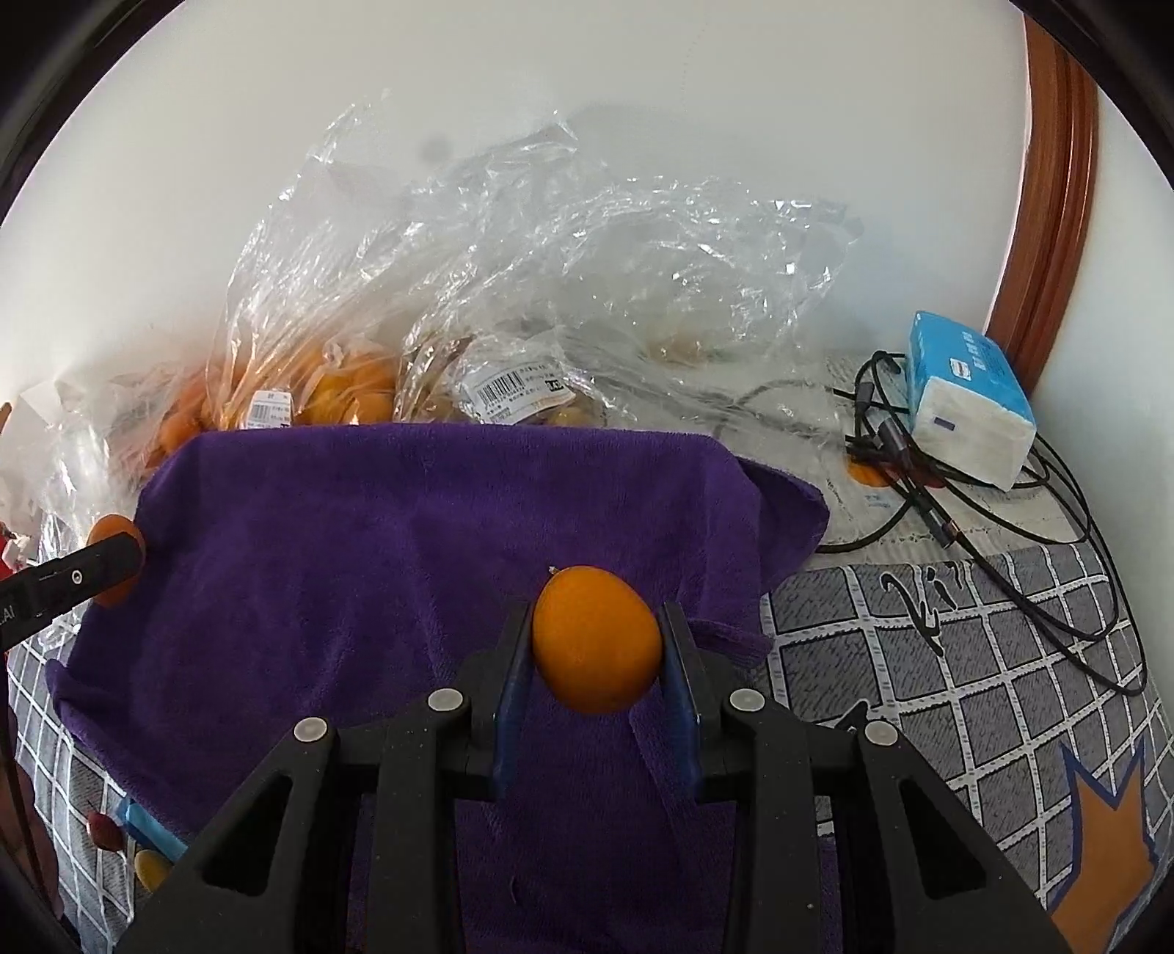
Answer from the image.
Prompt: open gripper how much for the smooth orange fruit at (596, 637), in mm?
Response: 29 mm

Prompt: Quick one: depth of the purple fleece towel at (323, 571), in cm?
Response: 18.4 cm

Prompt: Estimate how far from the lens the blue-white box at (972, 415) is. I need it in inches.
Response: 7.9 in

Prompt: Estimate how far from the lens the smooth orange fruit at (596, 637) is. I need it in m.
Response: 0.096 m

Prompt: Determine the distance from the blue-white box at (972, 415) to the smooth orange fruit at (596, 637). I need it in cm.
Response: 26.6 cm

